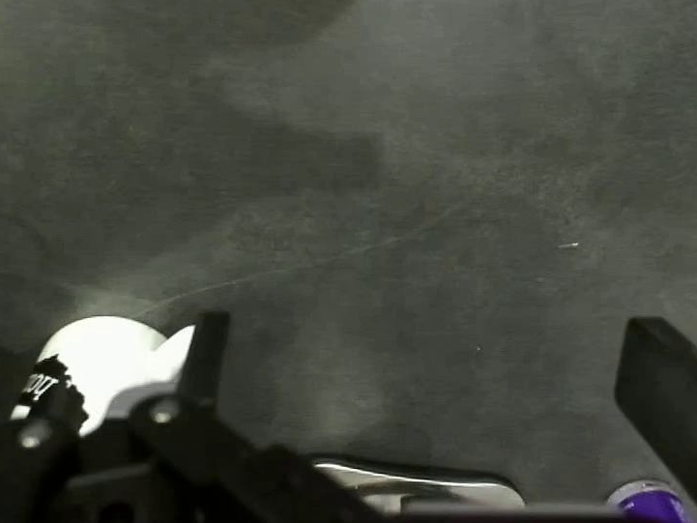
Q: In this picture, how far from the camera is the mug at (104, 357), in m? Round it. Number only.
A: 0.34
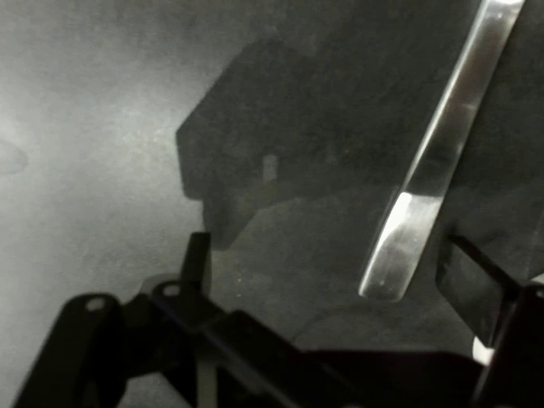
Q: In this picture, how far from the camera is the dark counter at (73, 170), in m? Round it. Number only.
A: 0.15
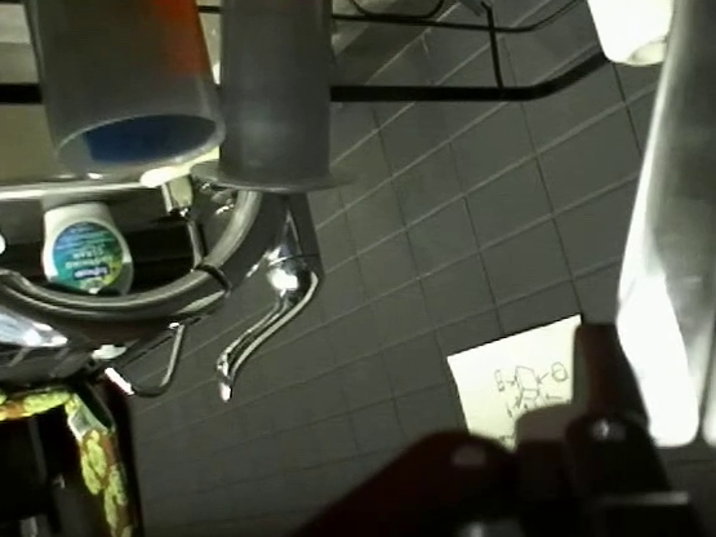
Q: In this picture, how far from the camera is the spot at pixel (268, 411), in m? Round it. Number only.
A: 1.17
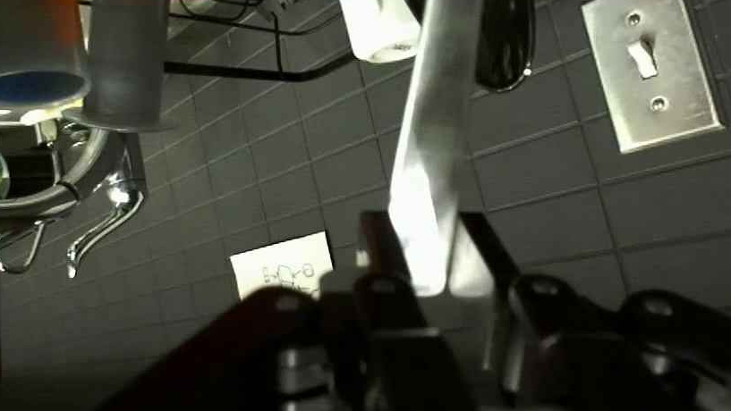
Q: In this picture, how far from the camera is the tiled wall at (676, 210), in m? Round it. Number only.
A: 0.46
